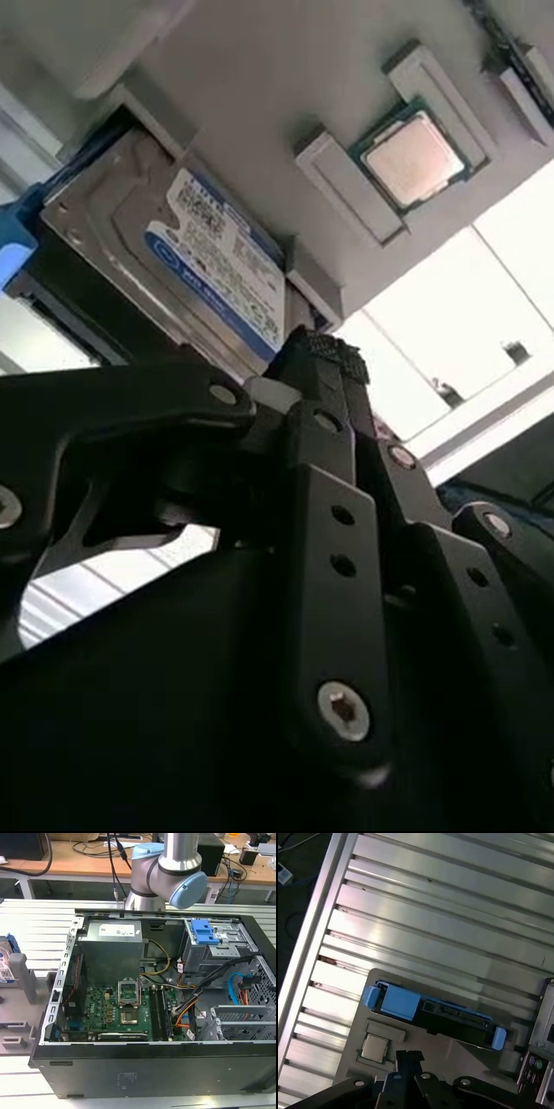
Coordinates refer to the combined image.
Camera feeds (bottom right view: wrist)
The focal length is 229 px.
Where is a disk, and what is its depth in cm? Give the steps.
Pixel: (439, 1011)
Opposite edges: (363, 993), (506, 1039)
Apparent size = √((506 − 363)² + (1039 − 993)²) = 150 px
Physical size ≈ 11.4 cm
Depth = focal length × physical size / apparent size = 229 × 11.4 / 150 = 17.4 cm
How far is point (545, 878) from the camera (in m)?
0.34
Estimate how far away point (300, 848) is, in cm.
119.7
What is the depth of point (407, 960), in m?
0.34
